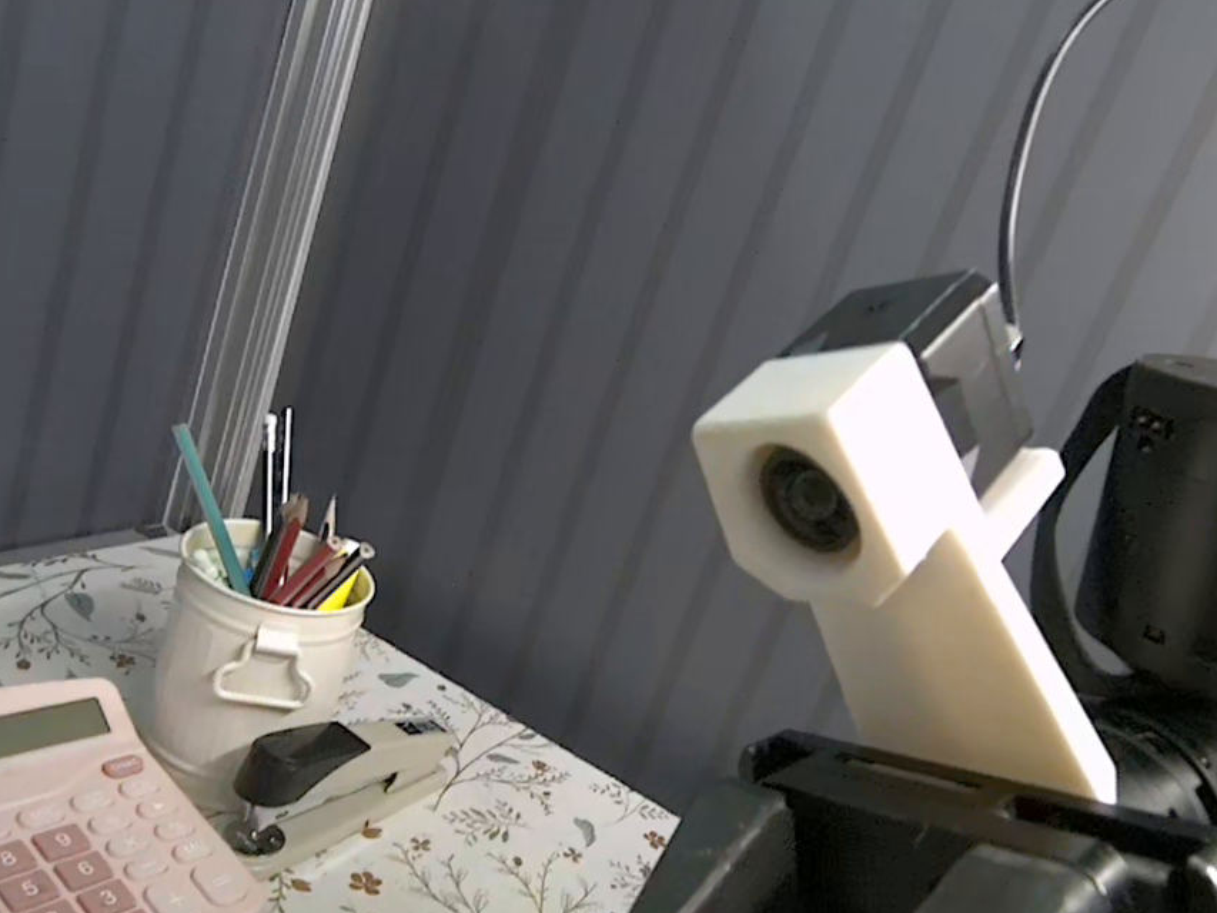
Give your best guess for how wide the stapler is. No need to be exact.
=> About 2 in.
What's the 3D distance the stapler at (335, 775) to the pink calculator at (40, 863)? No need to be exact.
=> ~5 in
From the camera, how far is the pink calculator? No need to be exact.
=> 16 in, roughly.
